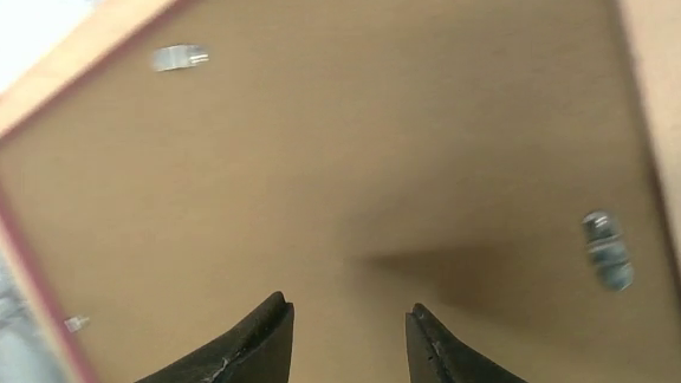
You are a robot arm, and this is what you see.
> The metal clip is how far from the camera?
[A] 3.3 centimeters
[B] 13.7 centimeters
[C] 6.7 centimeters
[D] 28.2 centimeters
B
> How long is the metal clip please?
[A] 2.6 centimeters
[B] 3.9 centimeters
A
